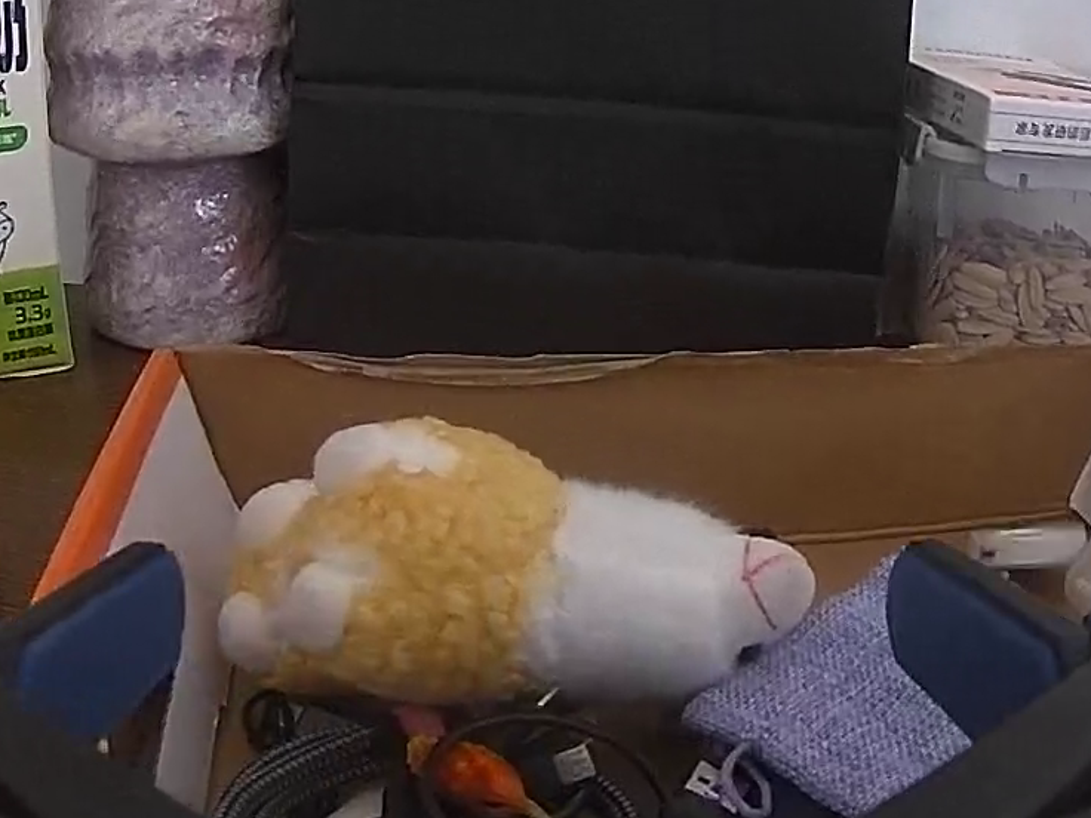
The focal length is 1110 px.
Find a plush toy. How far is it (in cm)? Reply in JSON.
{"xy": [433, 569], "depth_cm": 20.4}
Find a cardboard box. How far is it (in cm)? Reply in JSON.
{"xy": [853, 455], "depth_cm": 34.9}
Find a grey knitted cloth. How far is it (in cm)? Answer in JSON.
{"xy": [827, 710], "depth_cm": 21.6}
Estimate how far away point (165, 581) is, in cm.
12.6
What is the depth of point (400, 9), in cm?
44.4
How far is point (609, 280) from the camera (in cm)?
46.4
